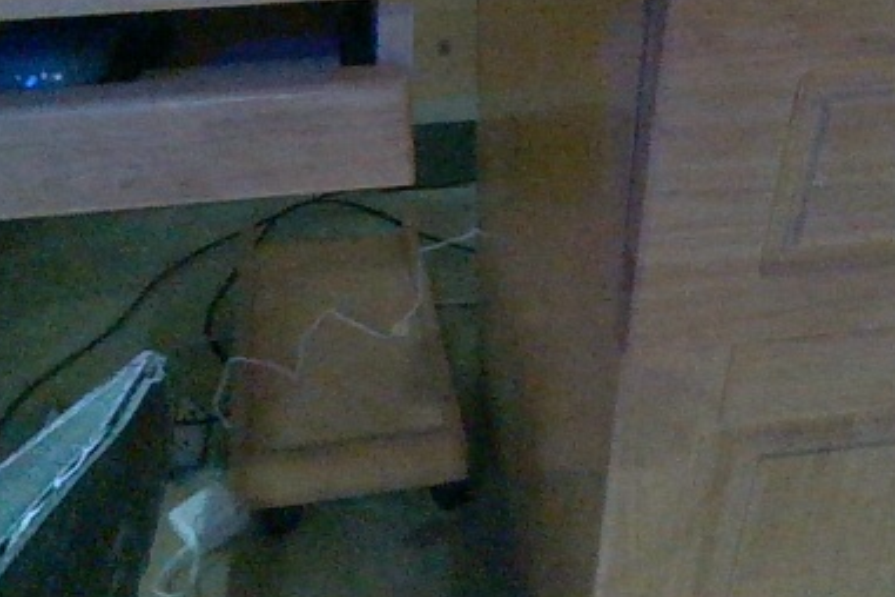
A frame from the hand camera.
With 6 inches more along my pointing direction, would I still be short of the mouse located at (50, 59)? (yes/no)
Yes
How far left or right of the fingertips is the mouse located at (50, 59) in inches?
6 inches left
